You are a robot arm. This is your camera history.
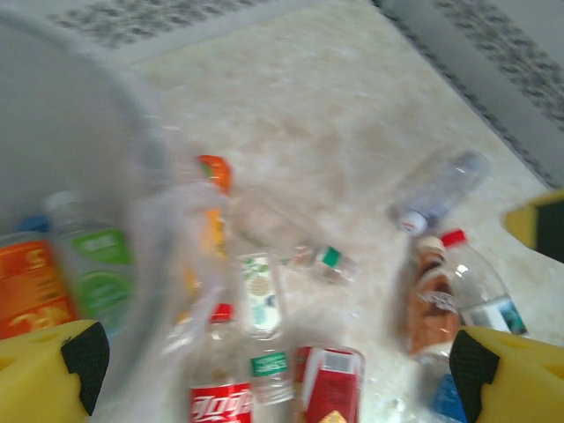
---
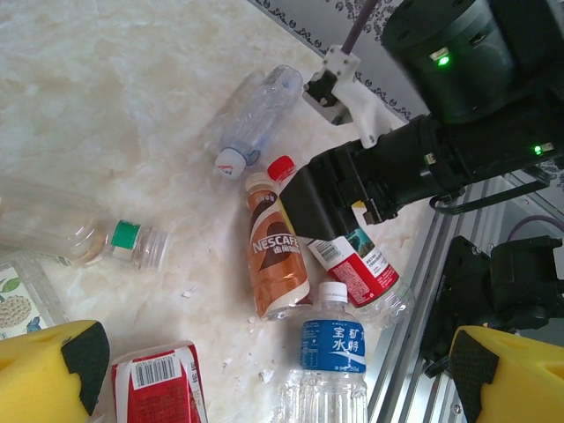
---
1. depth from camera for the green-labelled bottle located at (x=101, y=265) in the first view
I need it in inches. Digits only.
12
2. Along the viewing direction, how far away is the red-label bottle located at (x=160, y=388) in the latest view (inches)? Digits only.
10
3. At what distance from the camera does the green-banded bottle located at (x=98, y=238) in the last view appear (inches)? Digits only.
14
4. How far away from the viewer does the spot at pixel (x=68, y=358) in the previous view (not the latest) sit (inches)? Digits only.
3
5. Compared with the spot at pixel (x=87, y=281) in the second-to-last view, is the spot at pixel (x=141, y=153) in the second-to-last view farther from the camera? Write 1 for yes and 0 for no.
0
